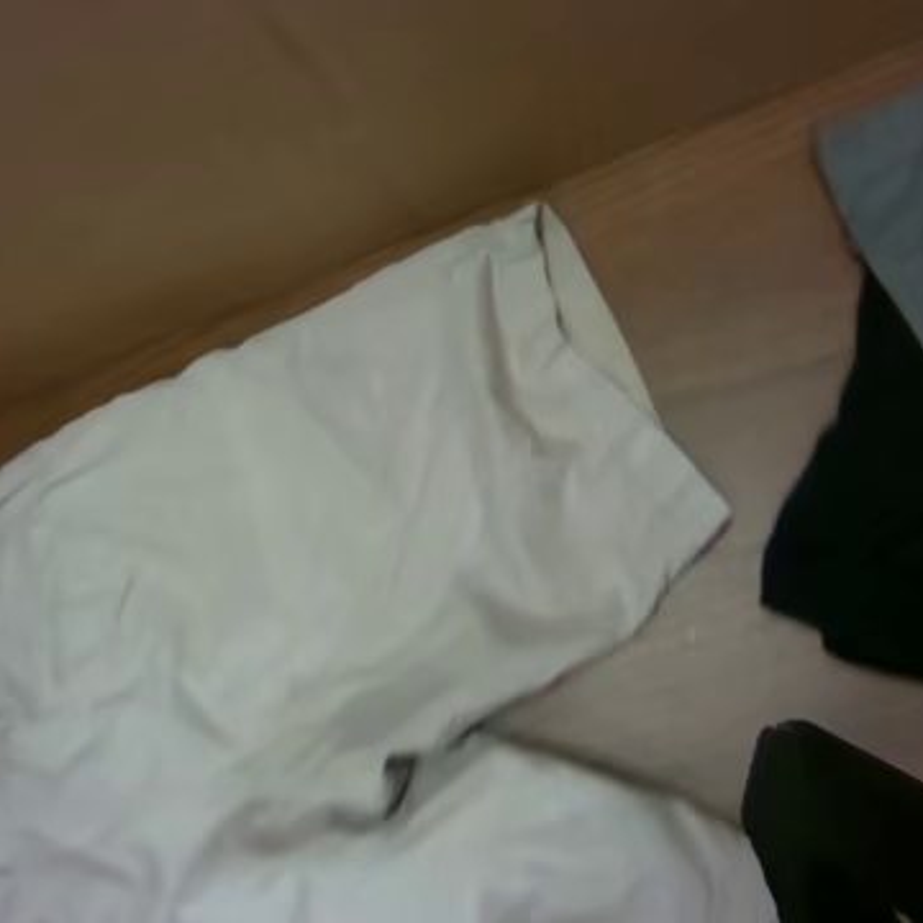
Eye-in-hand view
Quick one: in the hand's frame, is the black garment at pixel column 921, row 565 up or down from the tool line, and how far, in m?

Shift 0.138 metres down.

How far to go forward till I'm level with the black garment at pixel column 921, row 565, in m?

About 0.265 metres along the axis.

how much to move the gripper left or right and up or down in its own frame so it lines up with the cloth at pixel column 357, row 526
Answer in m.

It's 0.004 metres left and 0.192 metres down in the gripper's frame.

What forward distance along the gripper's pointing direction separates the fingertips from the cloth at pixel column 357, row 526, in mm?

Looks like 399 millimetres.

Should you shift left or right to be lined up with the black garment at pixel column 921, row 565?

right

